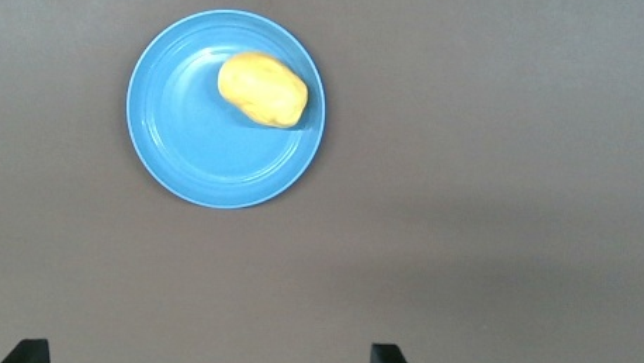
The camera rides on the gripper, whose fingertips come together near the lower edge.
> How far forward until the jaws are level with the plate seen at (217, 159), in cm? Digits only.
41.1
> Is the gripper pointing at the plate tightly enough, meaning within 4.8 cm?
yes
